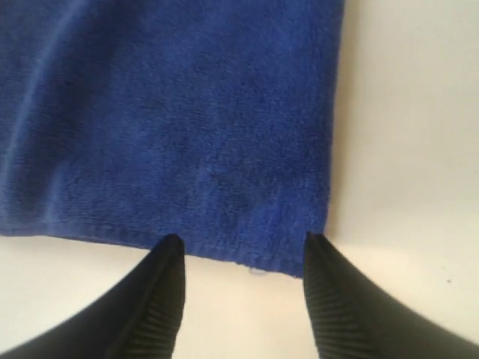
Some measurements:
After going 100 mm forward, am I still short of the blue cloth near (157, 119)?
A. Yes B. No
Answer:
B.
Horizontal and vertical move so the jaws point at the blue cloth?
A. 39 mm right; 31 mm up B. 39 mm right; 31 mm down C. 39 mm left; 31 mm down D. 39 mm left; 31 mm up
Answer:
D.
